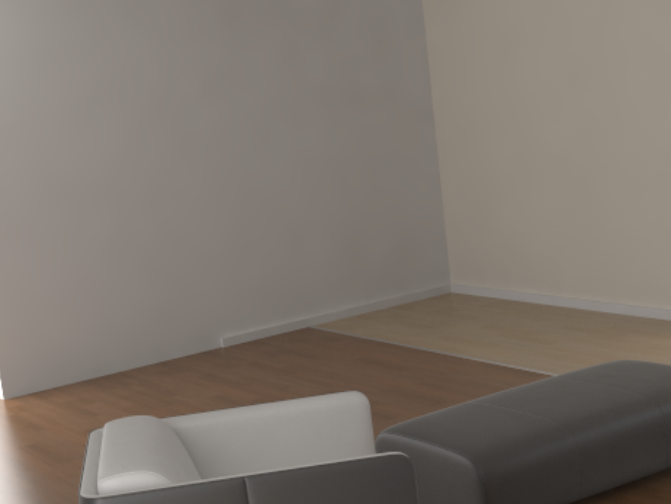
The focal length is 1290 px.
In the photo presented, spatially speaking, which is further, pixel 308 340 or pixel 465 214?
pixel 465 214

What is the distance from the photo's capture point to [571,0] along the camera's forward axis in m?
7.90

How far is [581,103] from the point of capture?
797 centimetres

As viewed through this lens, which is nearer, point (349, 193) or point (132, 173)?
point (132, 173)

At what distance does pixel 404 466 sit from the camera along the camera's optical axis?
346 centimetres

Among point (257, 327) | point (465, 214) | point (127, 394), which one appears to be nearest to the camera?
point (127, 394)

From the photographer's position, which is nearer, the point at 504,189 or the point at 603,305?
the point at 603,305

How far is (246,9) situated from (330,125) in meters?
0.97

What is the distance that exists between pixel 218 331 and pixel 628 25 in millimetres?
3123

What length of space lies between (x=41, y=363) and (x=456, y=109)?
334cm

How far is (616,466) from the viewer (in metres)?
4.72

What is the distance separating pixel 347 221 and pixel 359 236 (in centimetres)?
14

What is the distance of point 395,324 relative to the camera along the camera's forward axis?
8439 mm

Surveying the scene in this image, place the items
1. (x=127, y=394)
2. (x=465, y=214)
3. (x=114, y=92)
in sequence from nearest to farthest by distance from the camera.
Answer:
(x=127, y=394)
(x=114, y=92)
(x=465, y=214)

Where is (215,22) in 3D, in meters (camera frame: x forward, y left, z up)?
(8.23, 0.76, 1.45)

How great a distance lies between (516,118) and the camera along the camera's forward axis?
8.49m

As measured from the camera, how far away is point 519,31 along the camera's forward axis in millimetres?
8323

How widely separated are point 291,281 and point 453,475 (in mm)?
4214

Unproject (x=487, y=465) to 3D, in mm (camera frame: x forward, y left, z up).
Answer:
(4426, -519, -733)

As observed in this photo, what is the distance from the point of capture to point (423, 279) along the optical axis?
9235mm

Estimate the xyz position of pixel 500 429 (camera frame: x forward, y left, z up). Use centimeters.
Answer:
(466, -59, -64)

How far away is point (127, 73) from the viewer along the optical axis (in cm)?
791

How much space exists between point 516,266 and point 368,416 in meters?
4.72
